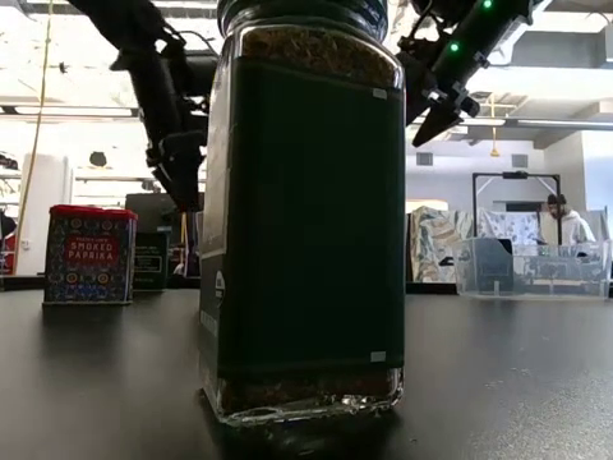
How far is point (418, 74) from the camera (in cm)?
48.7
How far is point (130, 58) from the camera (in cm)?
53.5
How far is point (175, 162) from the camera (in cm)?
52.4
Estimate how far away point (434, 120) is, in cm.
61.6
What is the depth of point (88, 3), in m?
0.51
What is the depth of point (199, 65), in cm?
58.6
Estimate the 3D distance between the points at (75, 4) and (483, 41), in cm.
51.2
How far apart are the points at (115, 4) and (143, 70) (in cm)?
8.1
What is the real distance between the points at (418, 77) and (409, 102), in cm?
5.9
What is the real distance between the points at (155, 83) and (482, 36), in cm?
42.0
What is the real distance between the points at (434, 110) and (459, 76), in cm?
8.6
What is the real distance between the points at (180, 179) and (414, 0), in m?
0.40
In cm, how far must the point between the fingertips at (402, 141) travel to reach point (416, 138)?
3.6
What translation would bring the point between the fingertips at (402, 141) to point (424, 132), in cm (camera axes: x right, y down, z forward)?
3.6, -1.7, 1.7
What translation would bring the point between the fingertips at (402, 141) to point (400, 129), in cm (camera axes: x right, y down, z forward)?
-1.1, -0.7, -4.2
